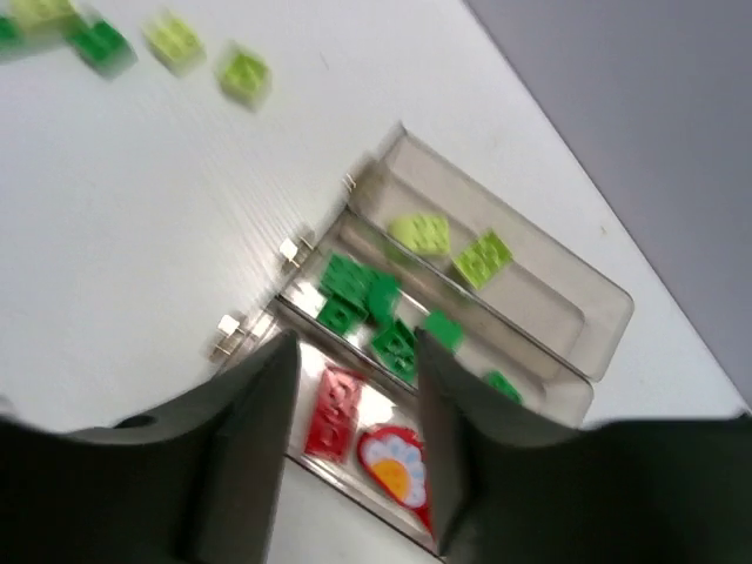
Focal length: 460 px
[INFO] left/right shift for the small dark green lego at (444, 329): right: 6 centimetres
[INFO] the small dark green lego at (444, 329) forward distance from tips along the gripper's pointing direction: 11 centimetres
